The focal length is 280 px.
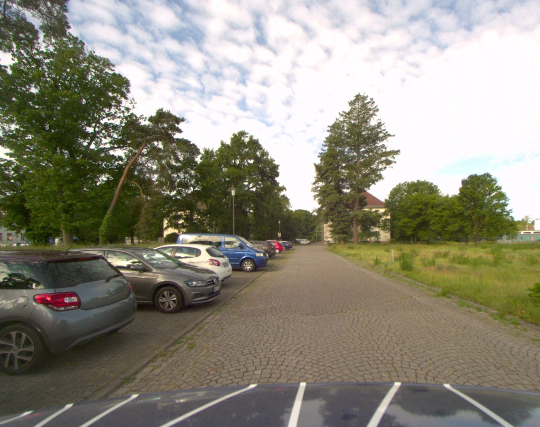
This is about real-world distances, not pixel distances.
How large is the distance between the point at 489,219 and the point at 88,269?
152 feet

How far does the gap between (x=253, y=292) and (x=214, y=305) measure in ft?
7.29

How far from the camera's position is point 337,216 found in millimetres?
54422

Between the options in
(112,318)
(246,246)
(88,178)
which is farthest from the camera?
(88,178)

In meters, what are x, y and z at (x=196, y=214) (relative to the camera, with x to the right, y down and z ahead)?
(-13.71, 0.35, 56.83)

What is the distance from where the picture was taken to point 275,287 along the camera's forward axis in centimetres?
999

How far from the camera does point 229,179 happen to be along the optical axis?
70.9m

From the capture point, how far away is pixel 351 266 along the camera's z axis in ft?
56.1

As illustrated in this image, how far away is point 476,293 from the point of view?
669 cm

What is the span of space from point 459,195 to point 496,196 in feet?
15.5

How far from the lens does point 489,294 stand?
6405 millimetres

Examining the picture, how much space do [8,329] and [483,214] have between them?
55.4m

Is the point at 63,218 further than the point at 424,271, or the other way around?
the point at 63,218

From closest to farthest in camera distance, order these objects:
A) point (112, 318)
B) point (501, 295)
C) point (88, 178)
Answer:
1. point (112, 318)
2. point (501, 295)
3. point (88, 178)

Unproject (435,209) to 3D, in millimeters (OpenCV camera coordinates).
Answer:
(32106, -929, 50815)

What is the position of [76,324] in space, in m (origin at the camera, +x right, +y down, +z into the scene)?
(-2.44, 1.43, 3.79)

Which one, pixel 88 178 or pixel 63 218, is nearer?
pixel 63 218

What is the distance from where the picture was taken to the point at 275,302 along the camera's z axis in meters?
7.45

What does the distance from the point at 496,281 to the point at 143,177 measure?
4237 centimetres

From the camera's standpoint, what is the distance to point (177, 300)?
6.20m

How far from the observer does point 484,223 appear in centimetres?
3688

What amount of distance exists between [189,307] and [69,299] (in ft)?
8.79
